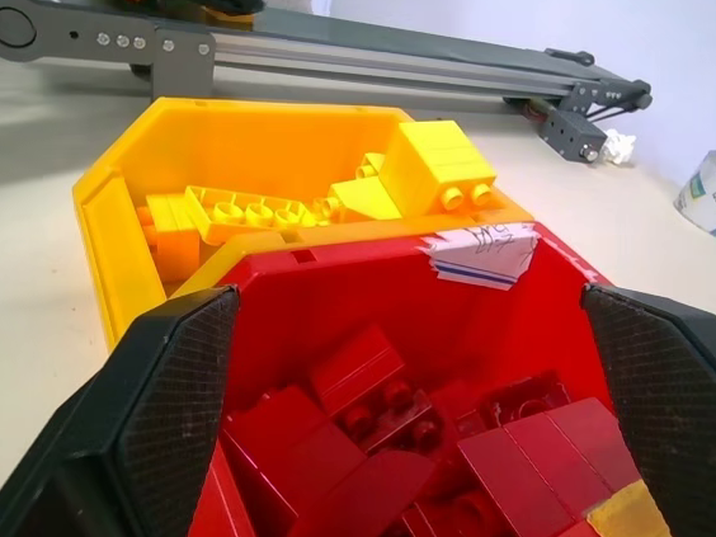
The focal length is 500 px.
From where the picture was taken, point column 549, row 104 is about 59 cm away.
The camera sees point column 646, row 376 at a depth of 8 cm.
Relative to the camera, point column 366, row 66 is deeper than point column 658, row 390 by 36 cm.
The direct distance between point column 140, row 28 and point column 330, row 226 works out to 24 cm.
